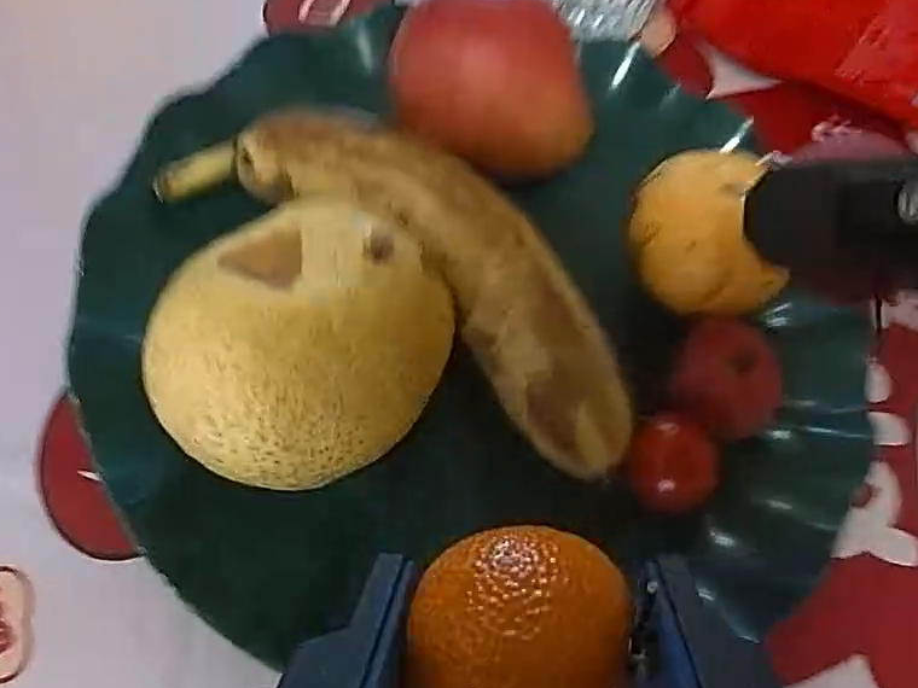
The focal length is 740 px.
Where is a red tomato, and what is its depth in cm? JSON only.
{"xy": [673, 458], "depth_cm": 19.3}
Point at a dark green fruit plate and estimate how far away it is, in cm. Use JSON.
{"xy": [269, 566], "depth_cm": 16.8}
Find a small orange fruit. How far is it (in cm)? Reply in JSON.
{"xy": [518, 621], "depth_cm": 9.6}
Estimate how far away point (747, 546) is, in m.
0.198
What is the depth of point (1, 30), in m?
0.242
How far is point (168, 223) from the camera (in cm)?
19.9
